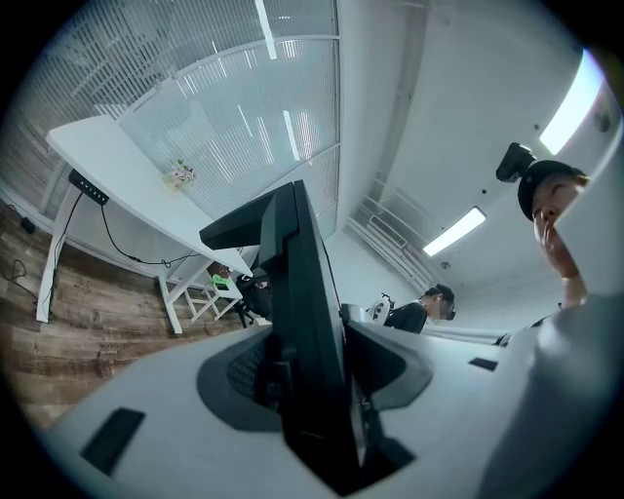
In this image, the depth of the surface at (293, 168) is roughly 1.32 meters.
Along the camera's viewing axis, the surface at (351, 205) is 2.97 meters out.
The camera is separated from the surface at (396, 274) by 3.33 meters.
The photo places the surface at (203, 178) at a depth of 0.82 meters.
Comparing how far the surface at (315, 180) and the surface at (251, 183) are from the camera, the nearer is the surface at (251, 183).
The estimated depth of the surface at (239, 284) from the camera is 1.55 meters.
